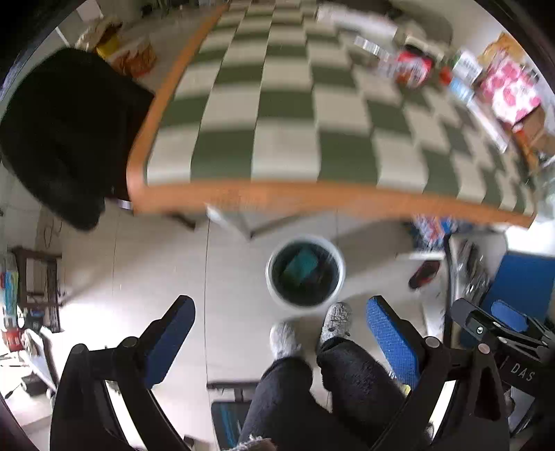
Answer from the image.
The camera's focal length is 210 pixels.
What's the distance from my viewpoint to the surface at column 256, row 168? Depth: 22.2 centimeters.
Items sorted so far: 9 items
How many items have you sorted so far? 9 items
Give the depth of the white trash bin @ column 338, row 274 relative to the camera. It's 66.7 centimeters away.
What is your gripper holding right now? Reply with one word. Nothing
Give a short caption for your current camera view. Checkered table above a tiled floor
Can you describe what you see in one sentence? I'm looking down at a checkered table with assorted items on it, a white bin on the pale tiled floor beneath it, and the legs and shoes of someone in dark trousers.
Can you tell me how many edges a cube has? 12 edges
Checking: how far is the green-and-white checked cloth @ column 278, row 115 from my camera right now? I'd say 22.9 centimeters.
